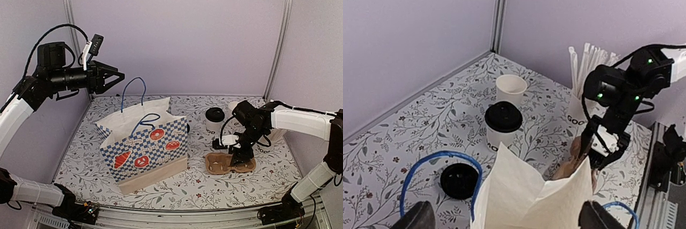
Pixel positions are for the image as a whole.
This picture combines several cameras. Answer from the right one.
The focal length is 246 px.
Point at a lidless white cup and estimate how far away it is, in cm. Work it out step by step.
Position in the image: (511, 88)
Endpoints: (496, 85), (523, 93)
Size in the image = √((523 - 496)² + (93 - 85)²) = 28 px
True size ≈ 8.2 cm
Depth = focal length × true size / size in the image = 246 × 8.2 / 28 = 72.0 cm
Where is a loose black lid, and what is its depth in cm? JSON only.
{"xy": [457, 180], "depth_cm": 53.6}
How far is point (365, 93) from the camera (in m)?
0.591
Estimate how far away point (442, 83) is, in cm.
81.6
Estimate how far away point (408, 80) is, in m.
0.722
